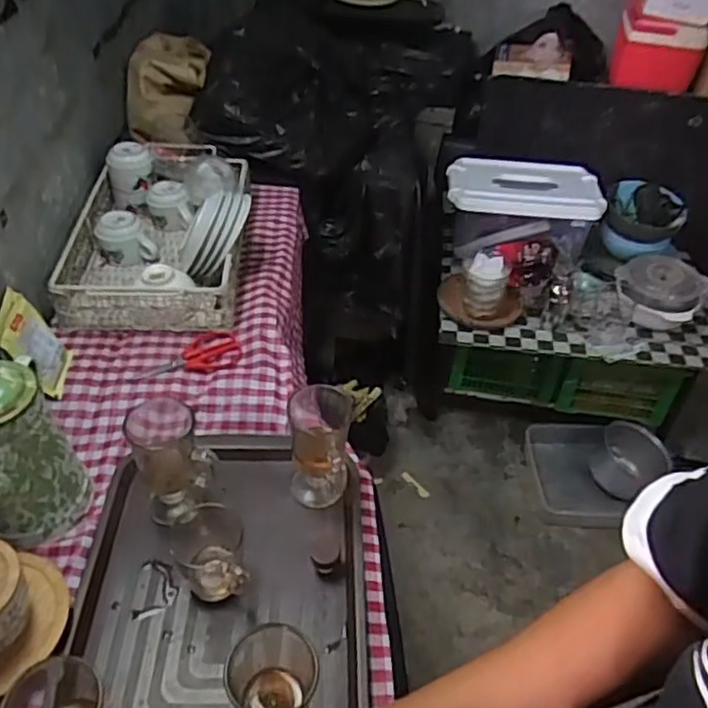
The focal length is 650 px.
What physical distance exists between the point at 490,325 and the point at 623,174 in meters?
0.603

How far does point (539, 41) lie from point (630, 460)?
1.182 metres

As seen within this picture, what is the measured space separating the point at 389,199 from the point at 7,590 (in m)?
0.968

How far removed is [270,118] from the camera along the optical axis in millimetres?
1212

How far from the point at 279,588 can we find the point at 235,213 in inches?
21.37

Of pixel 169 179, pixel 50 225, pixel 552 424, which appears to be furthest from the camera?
pixel 552 424

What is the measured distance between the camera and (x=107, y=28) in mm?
1111

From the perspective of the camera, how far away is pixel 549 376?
168.0cm

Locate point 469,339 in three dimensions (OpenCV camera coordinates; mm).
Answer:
(266, -33, 1504)

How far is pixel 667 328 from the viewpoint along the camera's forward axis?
1.547 m

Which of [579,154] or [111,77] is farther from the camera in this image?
[579,154]

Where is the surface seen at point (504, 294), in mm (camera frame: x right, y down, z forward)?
(352, -140, 1517)

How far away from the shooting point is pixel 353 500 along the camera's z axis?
0.802 m

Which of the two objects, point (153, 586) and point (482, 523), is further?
point (482, 523)

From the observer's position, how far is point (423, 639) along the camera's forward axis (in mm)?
1347

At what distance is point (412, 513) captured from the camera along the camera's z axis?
159.2cm

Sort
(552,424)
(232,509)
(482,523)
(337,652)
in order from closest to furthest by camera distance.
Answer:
(337,652)
(232,509)
(482,523)
(552,424)

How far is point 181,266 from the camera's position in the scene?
3.360 ft

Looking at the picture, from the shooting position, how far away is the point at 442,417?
1809 mm

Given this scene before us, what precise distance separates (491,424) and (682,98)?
0.993 m

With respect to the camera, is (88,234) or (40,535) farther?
(88,234)

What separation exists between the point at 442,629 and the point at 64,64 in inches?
49.21

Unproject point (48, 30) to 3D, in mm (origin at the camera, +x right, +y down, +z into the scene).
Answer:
(-422, -447, 899)
